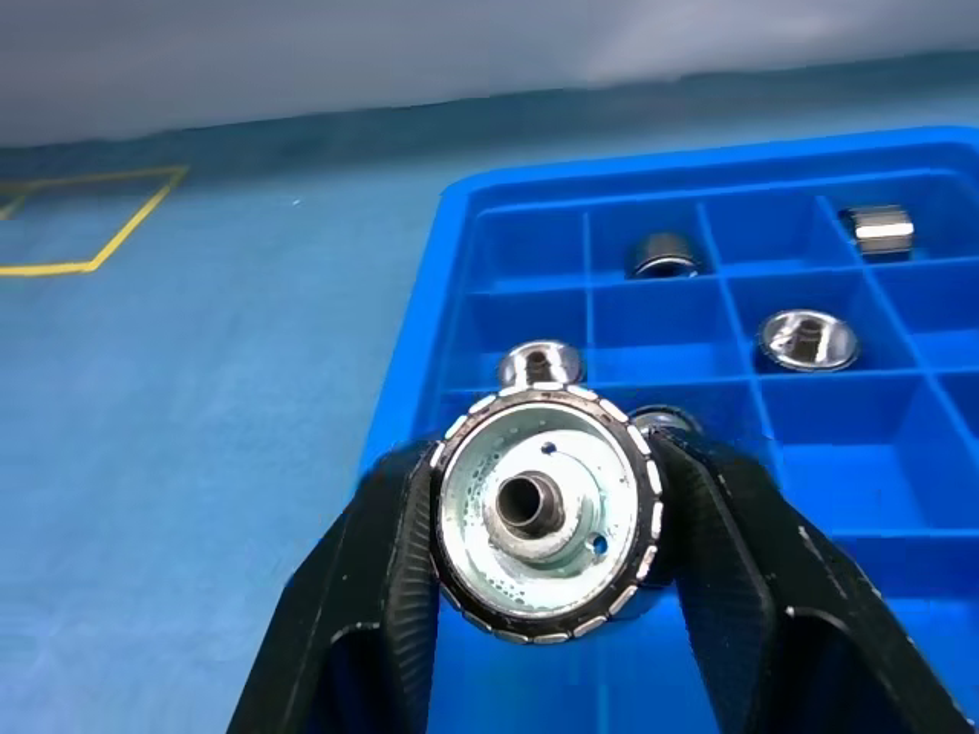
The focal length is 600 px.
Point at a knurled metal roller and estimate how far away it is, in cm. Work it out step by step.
Location: (543, 511)
Opposite edges: (548, 382), (552, 642)
Span in pixels = sqrt((552 - 548)^2 + (642 - 382)^2) = 260 px
Actual span: about 3.7 cm
Depth = focal length * actual span / span in pixels = 600 * 3.7 / 260 = 8.5 cm
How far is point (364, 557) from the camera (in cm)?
6.9
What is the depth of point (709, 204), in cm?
24.9
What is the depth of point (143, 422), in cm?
30.8
